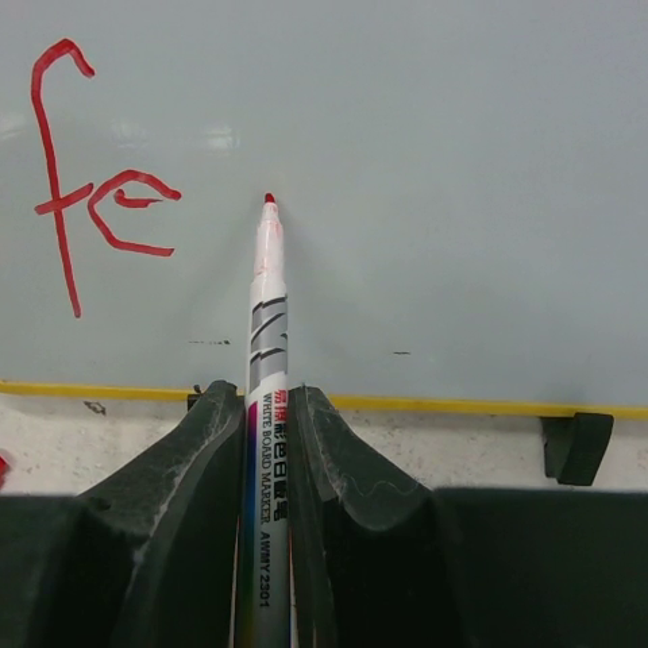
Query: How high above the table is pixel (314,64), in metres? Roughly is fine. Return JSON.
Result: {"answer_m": 0.12}
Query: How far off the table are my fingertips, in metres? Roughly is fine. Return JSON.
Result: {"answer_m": 0.10}
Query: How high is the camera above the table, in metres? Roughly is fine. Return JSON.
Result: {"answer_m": 0.25}
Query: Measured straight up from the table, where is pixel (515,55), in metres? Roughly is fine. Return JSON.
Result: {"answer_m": 0.12}
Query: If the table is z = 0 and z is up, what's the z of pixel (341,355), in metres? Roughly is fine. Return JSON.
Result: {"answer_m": 0.04}
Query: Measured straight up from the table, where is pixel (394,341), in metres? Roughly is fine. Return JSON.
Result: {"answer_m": 0.05}
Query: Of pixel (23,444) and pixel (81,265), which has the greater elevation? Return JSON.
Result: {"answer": "pixel (81,265)"}
